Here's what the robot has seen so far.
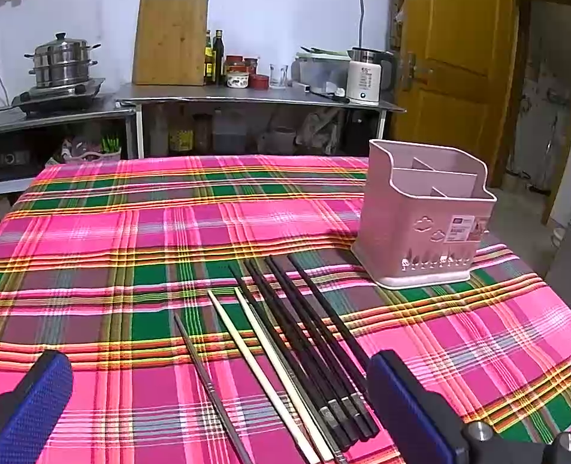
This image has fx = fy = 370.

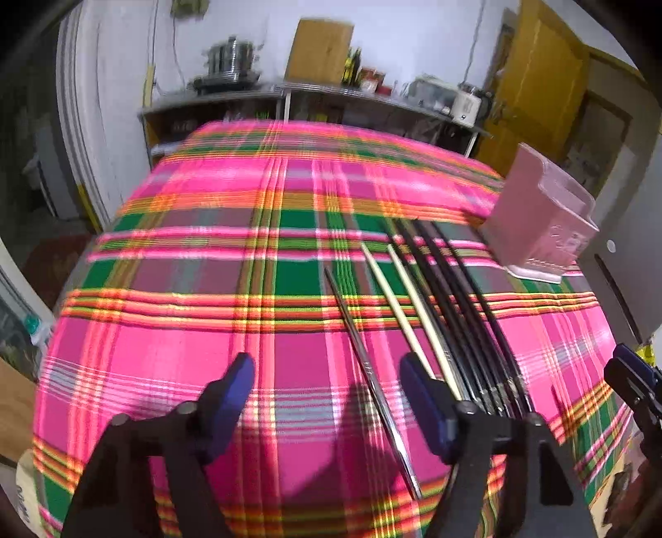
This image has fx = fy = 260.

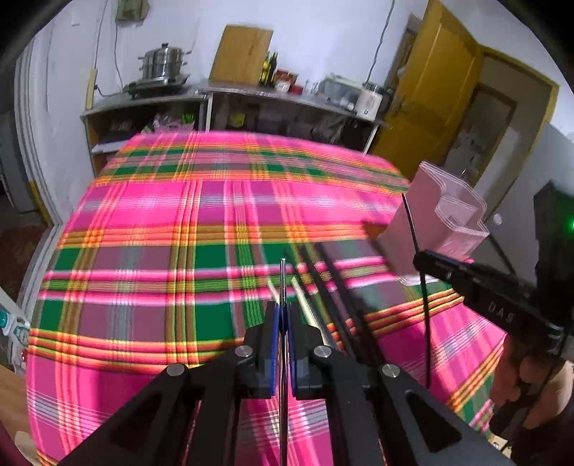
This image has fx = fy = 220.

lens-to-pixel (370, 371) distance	6.4 cm
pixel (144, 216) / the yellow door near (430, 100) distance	187.8 cm
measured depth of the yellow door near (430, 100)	108.3 cm
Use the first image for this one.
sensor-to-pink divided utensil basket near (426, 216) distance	36.7 cm
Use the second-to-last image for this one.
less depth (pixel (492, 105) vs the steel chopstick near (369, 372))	The steel chopstick near (369, 372)
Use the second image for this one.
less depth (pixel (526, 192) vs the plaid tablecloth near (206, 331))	The plaid tablecloth near (206, 331)
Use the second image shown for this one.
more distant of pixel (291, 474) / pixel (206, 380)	Pixel (206, 380)
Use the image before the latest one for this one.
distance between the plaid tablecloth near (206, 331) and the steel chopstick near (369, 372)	11.3 cm
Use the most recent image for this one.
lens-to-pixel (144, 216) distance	24.4 cm
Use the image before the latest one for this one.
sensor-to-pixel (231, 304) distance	17.6 cm
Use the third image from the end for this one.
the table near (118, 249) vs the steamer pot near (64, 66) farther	The steamer pot
